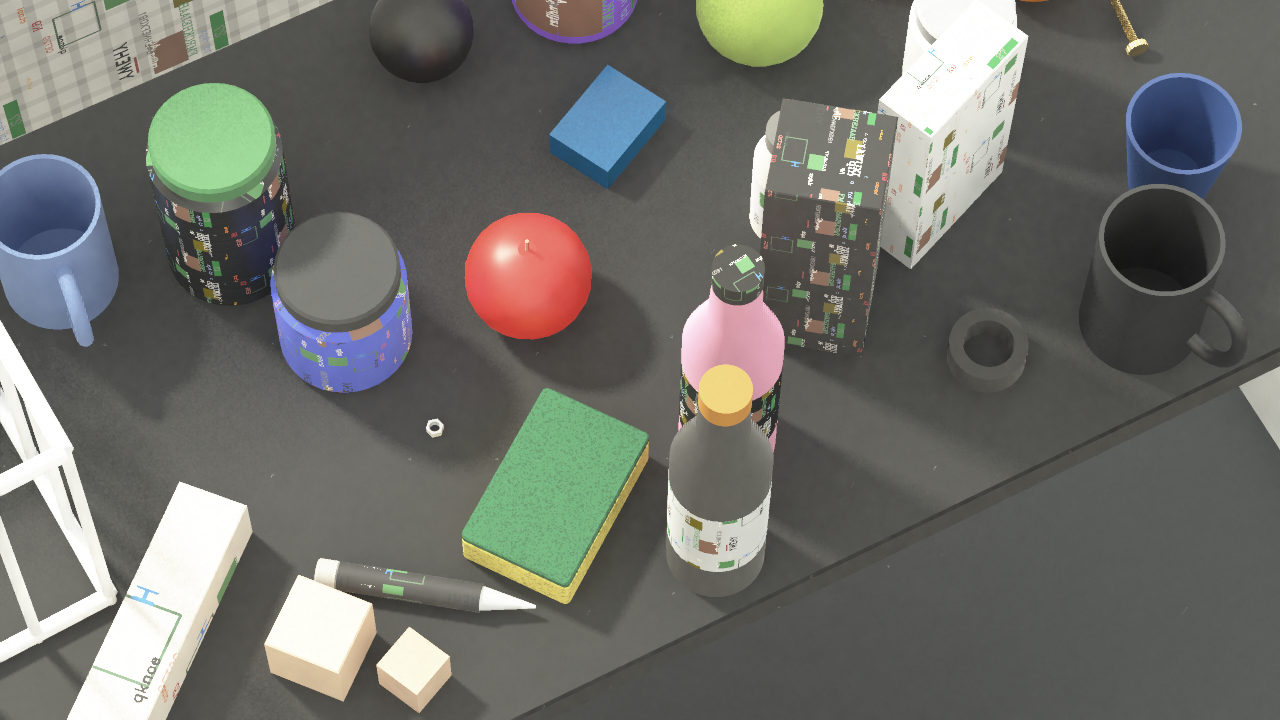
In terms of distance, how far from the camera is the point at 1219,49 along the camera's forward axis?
2.47 m

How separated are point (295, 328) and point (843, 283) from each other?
33.0cm

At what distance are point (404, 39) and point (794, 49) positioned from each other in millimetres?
248

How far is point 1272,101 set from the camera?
2457 mm

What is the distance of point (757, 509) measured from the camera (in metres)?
2.21

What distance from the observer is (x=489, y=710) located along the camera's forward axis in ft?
7.45

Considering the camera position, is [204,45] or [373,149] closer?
[373,149]

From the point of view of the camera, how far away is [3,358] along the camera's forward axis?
212.7 centimetres

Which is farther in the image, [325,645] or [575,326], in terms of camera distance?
[575,326]

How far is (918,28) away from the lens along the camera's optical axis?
2380mm

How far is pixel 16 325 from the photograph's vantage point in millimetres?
2380

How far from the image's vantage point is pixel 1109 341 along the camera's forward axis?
7.703 ft

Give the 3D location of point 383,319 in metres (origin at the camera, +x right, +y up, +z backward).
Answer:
(-0.154, 0.024, -2.296)

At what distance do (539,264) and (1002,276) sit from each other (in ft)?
0.98

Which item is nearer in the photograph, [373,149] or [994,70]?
[994,70]

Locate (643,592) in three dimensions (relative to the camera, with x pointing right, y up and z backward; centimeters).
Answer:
(0.2, -14.0, -230.6)

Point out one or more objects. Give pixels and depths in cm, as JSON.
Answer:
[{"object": "jar", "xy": [341, 302], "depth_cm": 228.1}, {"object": "ball", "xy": [421, 37], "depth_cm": 240.3}]

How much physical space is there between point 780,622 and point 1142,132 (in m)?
0.91
